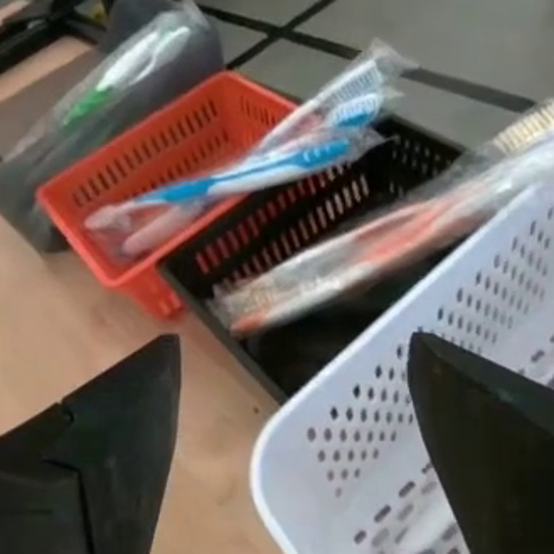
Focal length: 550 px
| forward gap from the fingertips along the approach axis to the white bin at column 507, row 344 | 12.2 cm |
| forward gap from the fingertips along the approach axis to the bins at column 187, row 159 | 28.4 cm |
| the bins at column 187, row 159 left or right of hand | left |
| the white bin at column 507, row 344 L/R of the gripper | right |
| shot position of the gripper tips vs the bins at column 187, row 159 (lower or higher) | lower |
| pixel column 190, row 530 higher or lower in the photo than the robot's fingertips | lower |
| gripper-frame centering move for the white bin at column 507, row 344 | 11.1 cm right, 6.6 cm down |
